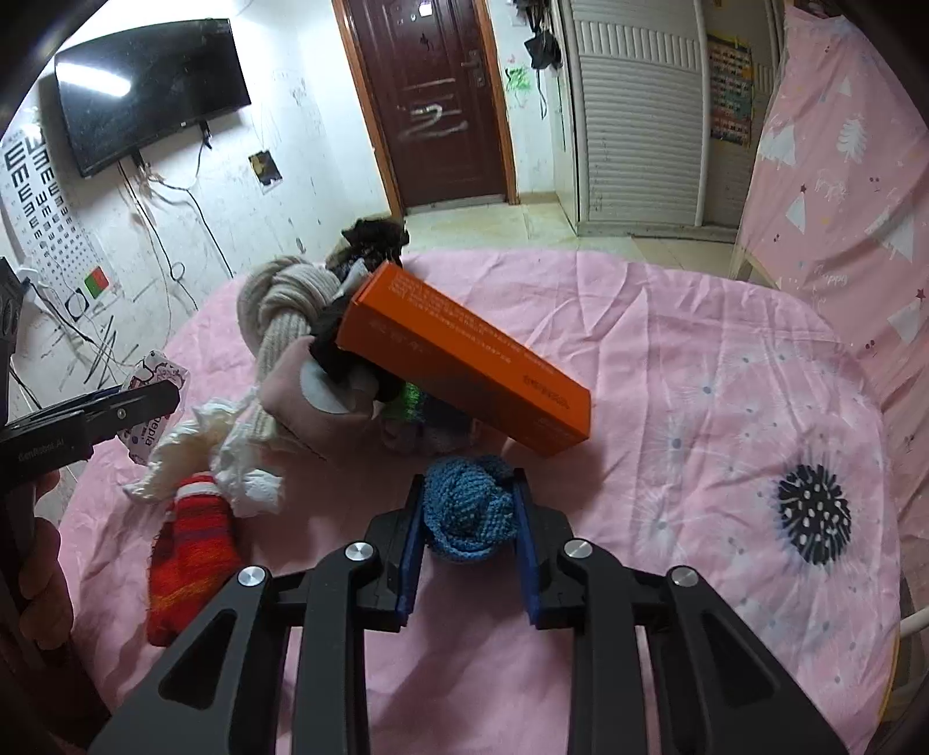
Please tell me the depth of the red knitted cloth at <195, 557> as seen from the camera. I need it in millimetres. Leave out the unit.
98
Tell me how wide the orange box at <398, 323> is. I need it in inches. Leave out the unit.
1.2
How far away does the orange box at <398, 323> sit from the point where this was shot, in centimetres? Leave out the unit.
9.9
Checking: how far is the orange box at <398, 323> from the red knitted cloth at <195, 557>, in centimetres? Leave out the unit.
12.0
